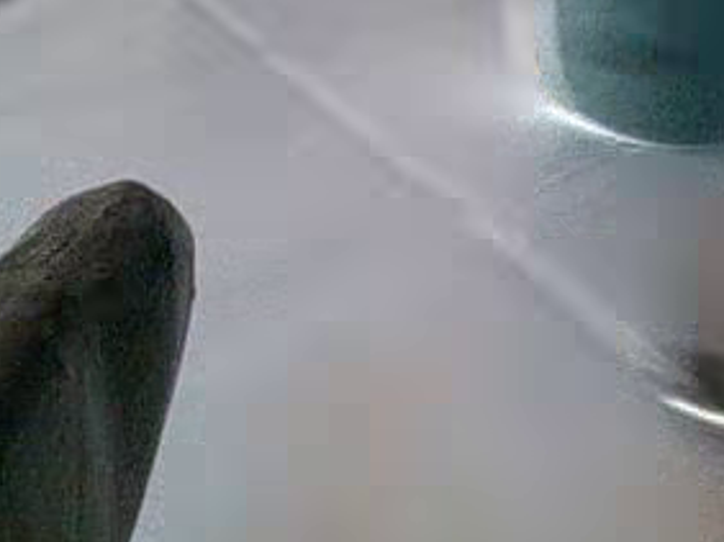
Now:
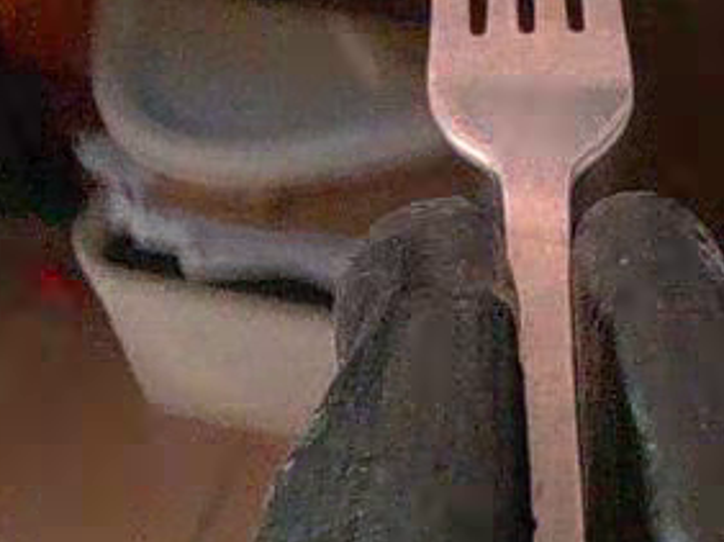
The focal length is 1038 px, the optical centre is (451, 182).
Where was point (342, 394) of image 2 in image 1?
on the gripper
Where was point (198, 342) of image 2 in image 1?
out of view
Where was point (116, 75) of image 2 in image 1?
out of view
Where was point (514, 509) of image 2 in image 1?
on the gripper
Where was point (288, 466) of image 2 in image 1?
on the gripper
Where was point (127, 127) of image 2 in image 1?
out of view
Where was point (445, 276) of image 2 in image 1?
on the gripper
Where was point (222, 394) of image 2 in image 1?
out of view
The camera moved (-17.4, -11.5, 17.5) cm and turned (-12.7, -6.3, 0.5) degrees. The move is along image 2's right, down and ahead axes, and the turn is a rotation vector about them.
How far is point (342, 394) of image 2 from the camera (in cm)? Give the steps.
In image 1: it moves with the camera, so can't triangulate
Depth by eye ≈ 6.9 cm
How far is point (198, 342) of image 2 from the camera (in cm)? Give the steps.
In image 1: out of view, so can't triangulate
Depth by eye ≈ 82.7 cm
